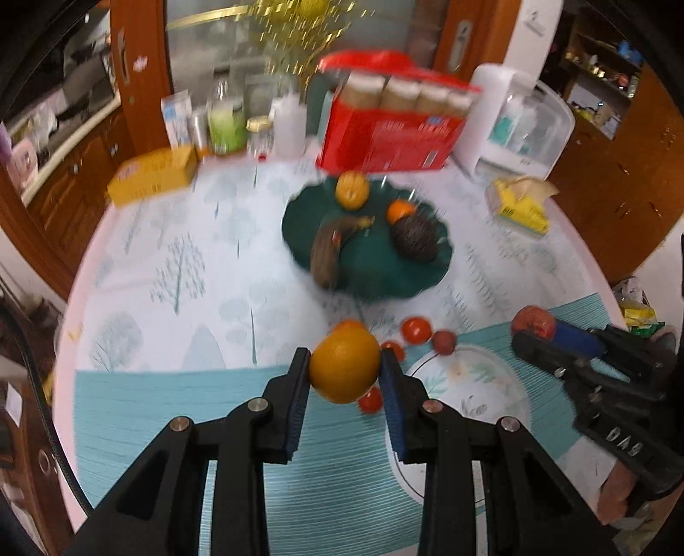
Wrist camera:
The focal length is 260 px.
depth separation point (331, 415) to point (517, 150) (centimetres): 18
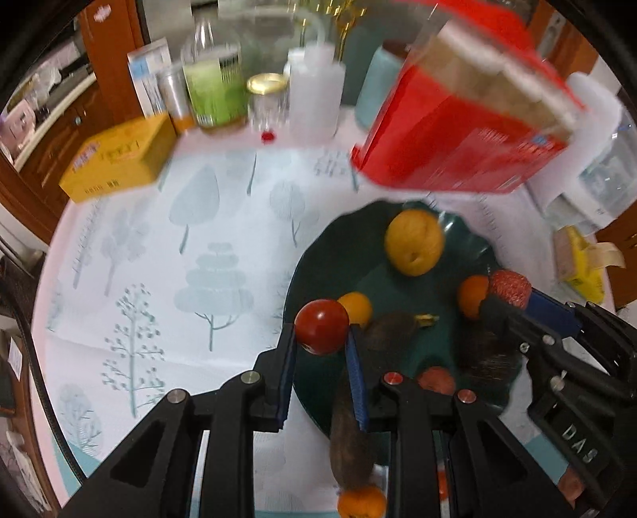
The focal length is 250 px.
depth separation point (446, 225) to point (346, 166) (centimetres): 4
